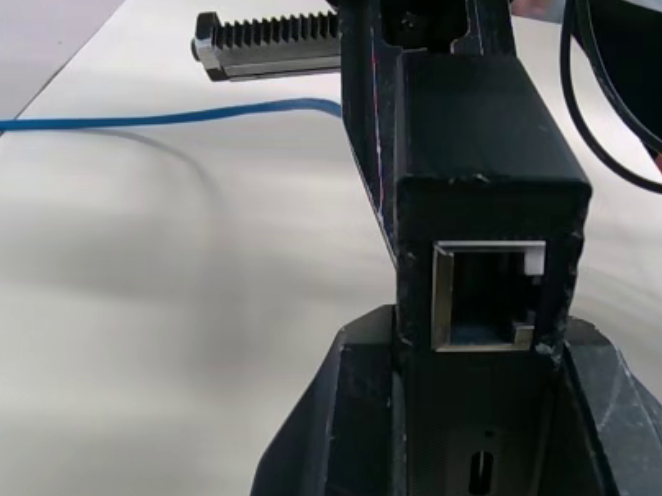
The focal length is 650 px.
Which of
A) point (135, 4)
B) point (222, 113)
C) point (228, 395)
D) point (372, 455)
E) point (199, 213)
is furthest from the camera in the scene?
point (135, 4)

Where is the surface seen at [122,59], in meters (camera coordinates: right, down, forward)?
(-0.134, -0.122, 0.444)

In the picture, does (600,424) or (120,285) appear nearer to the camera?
(600,424)

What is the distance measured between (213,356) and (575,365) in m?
0.191

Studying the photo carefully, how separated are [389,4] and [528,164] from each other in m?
0.073

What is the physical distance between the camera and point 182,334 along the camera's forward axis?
25.4 centimetres

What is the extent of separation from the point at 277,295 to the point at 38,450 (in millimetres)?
107

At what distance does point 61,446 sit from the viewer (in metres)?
0.210

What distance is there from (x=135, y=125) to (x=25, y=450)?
21.5 centimetres

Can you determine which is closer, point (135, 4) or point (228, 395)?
point (228, 395)

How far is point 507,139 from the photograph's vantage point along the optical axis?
74 millimetres

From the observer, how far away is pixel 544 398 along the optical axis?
0.074m

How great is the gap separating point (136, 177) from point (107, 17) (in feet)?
0.726

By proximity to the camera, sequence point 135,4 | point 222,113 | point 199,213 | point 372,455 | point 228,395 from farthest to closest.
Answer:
point 135,4 > point 222,113 > point 199,213 > point 228,395 > point 372,455

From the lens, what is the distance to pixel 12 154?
13.45 inches

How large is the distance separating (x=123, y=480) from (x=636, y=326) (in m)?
0.229

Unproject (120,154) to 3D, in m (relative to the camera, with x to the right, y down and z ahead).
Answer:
(-0.108, -0.048, 0.352)

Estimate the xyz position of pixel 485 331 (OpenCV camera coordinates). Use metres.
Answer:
(0.018, 0.010, 0.074)

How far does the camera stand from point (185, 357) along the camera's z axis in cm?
24.5

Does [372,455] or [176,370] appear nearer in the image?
[372,455]

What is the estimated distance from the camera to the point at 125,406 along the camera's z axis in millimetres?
225

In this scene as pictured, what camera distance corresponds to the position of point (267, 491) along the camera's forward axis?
0.064 m

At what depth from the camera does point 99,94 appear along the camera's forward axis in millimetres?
402
